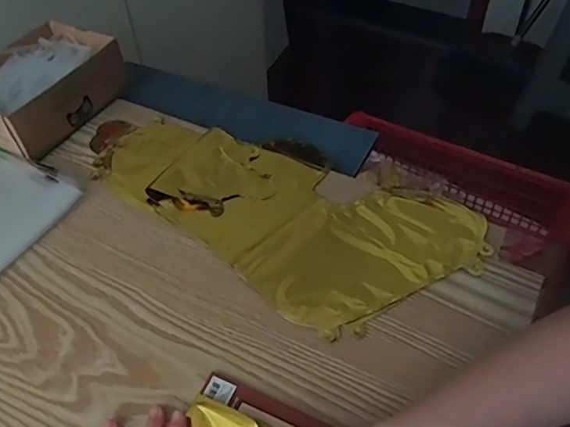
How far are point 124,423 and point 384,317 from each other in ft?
0.764

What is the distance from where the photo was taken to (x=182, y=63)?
149.1 centimetres

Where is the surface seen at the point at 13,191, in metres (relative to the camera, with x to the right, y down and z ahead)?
(-0.300, -0.024, 0.578)

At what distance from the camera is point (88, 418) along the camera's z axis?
1.364 ft

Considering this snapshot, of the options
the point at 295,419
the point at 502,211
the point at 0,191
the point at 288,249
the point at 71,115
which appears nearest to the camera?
the point at 295,419

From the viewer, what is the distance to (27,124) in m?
0.634

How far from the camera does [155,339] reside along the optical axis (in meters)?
0.460

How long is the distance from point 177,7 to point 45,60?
2.677 ft

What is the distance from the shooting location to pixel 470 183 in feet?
3.506

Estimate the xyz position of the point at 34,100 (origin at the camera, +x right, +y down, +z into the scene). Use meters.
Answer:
(-0.306, -0.138, 0.638)

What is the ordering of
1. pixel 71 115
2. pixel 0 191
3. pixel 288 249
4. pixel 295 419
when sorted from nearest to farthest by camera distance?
pixel 295 419
pixel 288 249
pixel 0 191
pixel 71 115

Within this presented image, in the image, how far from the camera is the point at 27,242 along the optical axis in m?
0.542

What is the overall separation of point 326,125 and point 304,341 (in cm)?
32.4

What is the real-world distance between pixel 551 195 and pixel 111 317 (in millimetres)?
860

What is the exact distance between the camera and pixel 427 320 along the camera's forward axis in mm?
466

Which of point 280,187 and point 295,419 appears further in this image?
point 280,187

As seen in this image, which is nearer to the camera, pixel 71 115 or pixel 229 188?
pixel 229 188

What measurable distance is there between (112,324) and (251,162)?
238 mm

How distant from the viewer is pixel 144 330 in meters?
0.466

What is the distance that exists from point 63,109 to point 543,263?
76.6 centimetres

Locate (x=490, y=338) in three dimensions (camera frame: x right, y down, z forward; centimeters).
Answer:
(17.3, 10.6, 45.1)

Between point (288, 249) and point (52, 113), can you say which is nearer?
point (288, 249)

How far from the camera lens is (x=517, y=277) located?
494 millimetres
